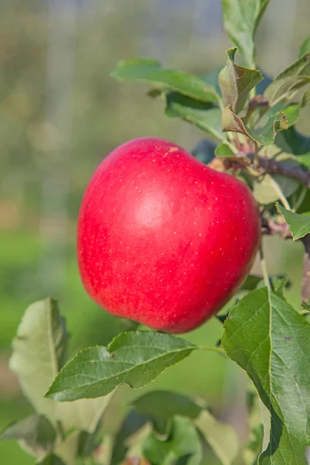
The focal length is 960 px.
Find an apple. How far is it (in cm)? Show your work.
Position in the image: (164, 236)
Edges: (125, 143), (201, 323)
Size in pixels = sqrt((201 - 125)^2 + (323 - 143)^2) = 195 px
Physical size ≈ 8.2 cm
Depth = focal length * physical size / size in pixels = 960 * 8.2 / 195 = 40.4 cm
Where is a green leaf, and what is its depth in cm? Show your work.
Position in the image: (119, 365)
Edges: (46, 394), (187, 342)
Size in pixels = sqrt((187 - 46)^2 + (394 - 342)^2) = 150 px
Physical size ≈ 5.9 cm
Depth = focal length * physical size / size in pixels = 960 * 5.9 / 150 = 37.8 cm
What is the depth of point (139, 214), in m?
0.399
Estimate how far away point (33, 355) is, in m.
0.432
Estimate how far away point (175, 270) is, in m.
0.399
